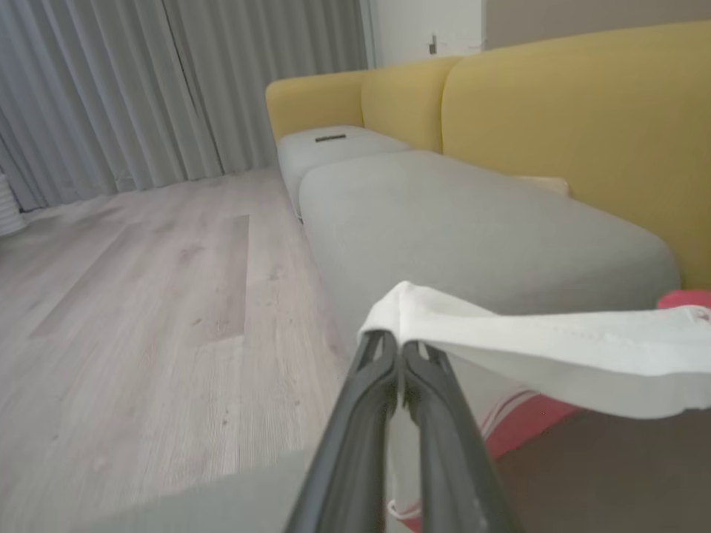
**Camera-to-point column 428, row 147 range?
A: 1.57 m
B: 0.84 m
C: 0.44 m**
A

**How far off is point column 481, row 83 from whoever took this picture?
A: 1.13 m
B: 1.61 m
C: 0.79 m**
A

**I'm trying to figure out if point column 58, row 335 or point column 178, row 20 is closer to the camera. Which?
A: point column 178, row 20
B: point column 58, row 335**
B

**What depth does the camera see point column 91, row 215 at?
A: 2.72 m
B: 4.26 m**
A

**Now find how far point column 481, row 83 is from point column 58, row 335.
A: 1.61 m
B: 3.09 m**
A

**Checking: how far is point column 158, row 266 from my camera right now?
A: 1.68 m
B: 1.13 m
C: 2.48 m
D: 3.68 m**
A

